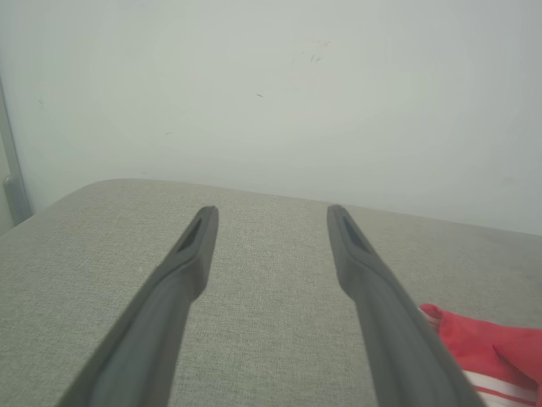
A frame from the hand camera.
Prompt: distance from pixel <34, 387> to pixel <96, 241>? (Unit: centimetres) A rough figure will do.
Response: About 17 centimetres apart.

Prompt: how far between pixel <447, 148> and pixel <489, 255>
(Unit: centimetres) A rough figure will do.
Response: Estimated: 31 centimetres.

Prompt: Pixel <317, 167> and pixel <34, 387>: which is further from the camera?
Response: Pixel <317, 167> is deeper.

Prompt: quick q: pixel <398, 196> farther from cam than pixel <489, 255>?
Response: yep

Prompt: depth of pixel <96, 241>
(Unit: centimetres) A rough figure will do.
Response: About 34 centimetres.

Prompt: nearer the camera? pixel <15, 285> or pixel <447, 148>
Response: Going with pixel <15, 285>.

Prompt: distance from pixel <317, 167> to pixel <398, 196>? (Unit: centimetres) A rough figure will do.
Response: Estimated: 23 centimetres.

